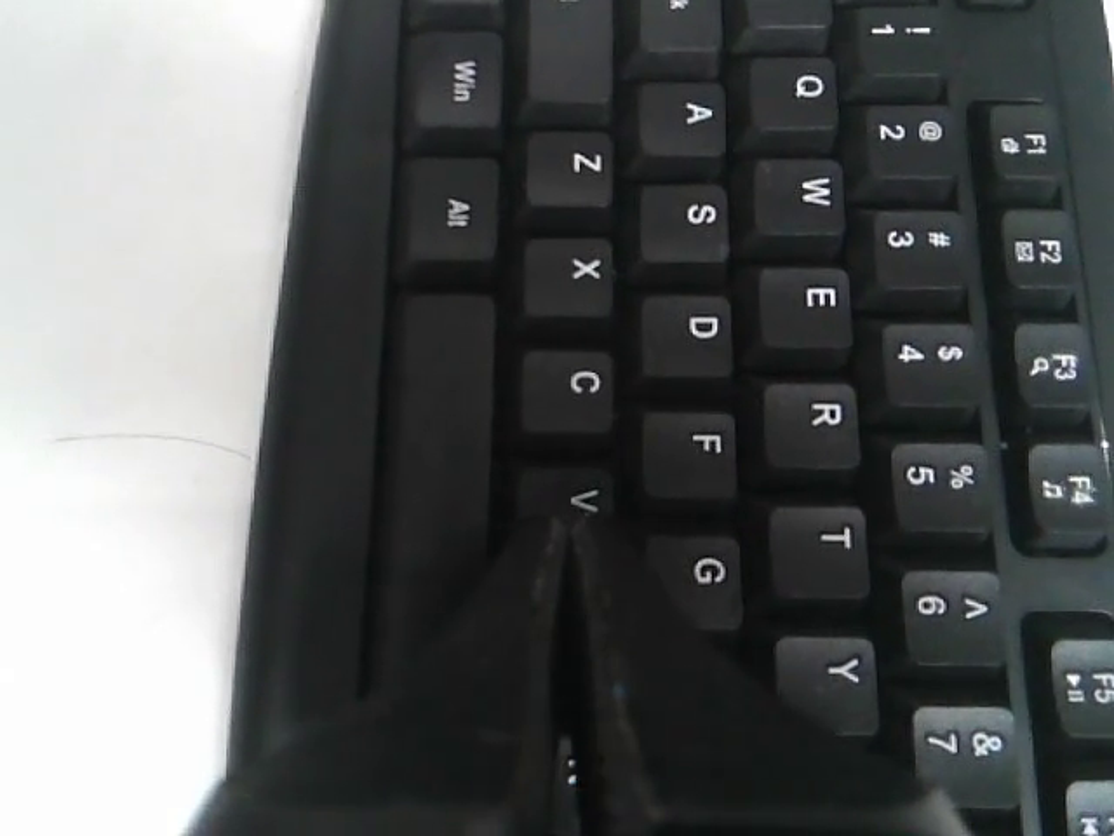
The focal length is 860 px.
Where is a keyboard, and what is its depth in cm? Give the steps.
Position in the image: (733, 277)
Edge pixels: (267, 418), (1102, 418)
Size in the image = 1102 - 267 = 835 px
True size ~ 13.0 cm
Distance = focal length * true size / size in the image = 860 * 13.0 / 835 = 13.4 cm
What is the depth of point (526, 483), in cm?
12.8
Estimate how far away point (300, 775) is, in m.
0.058
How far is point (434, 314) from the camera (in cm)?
13.5
